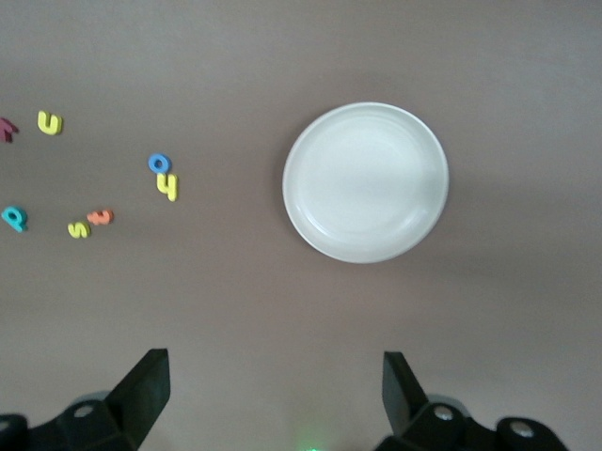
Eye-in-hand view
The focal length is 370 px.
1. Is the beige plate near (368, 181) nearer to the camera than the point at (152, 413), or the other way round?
the point at (152, 413)
